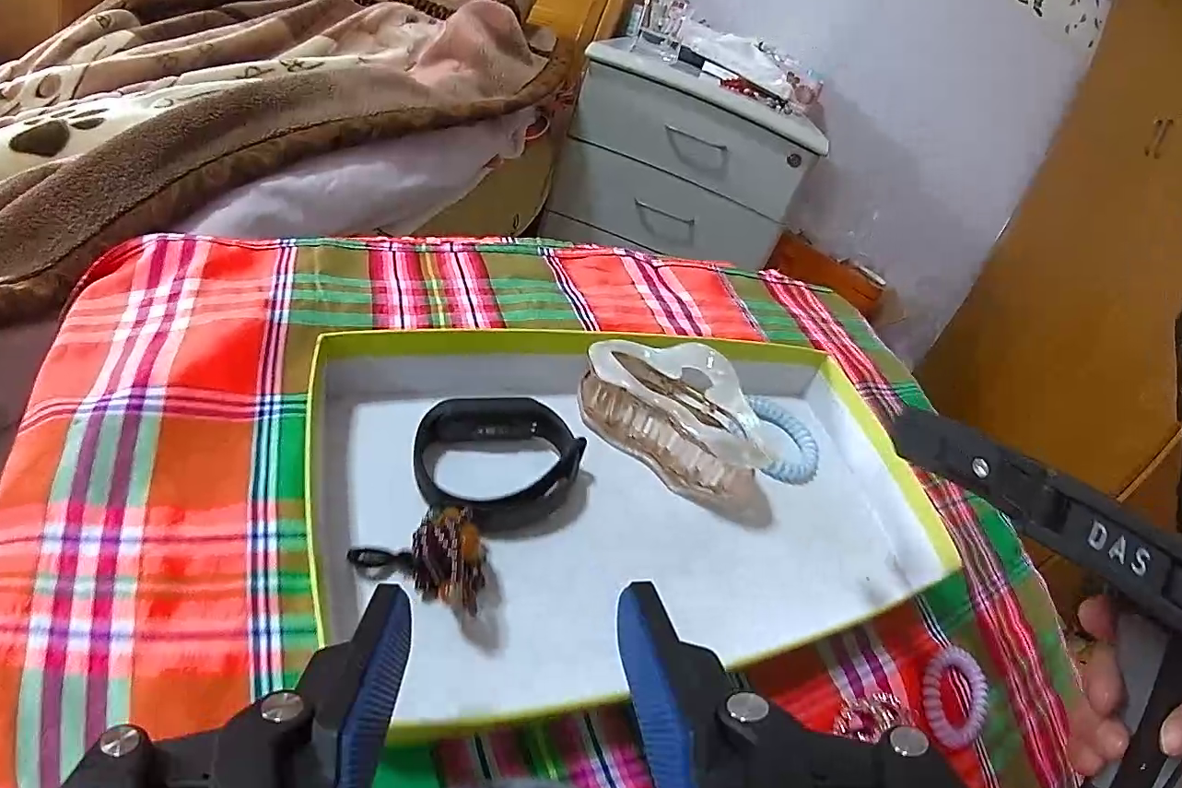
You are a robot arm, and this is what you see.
Q: Report the depth value at the black wristband near (501, 418). Answer in millimeters. A rough figure will do. Reply in plain English.
A: Along the camera's viewing axis, the black wristband near (501, 418) is 223 millimetres out.
Q: Is the black wristband near (501, 418)'s width bigger than 33 millimetres? Return a boolean.
A: True
Q: Measure the white tray near (824, 556) to the black wristband near (501, 418), straight line. Answer in millimeters. A rough figure will do. Reply in plain English.
A: From the white tray near (824, 556) to the black wristband near (501, 418) it is 163 millimetres.
